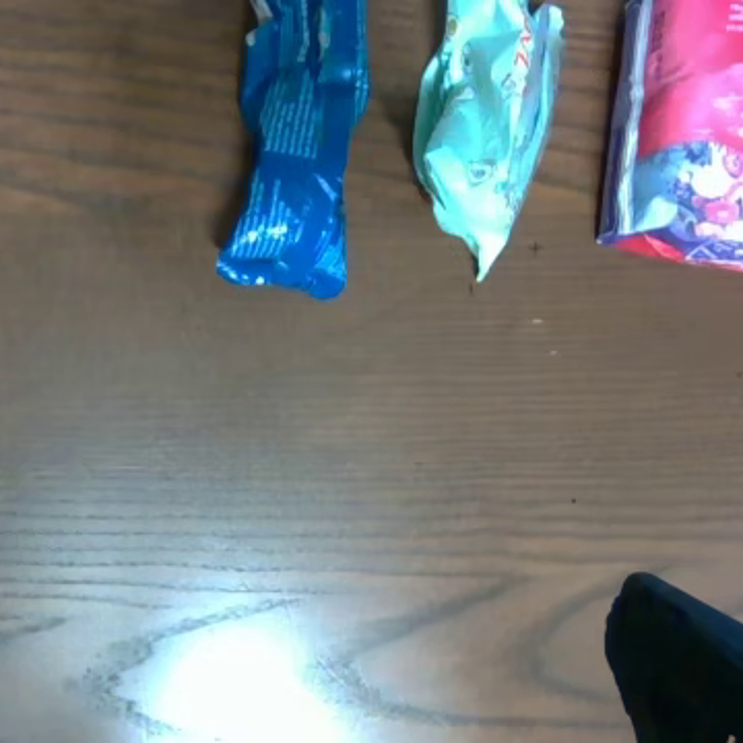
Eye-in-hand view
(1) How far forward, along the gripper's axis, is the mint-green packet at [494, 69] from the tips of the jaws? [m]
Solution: 0.235 m.
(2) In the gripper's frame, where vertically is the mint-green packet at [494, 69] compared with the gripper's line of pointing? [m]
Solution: 0.064 m up.
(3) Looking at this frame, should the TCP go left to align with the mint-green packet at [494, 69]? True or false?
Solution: False.
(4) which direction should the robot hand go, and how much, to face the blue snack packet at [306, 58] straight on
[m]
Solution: 0.008 m right / 0.067 m up.
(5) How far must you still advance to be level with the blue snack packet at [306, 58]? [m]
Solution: 0.234 m.
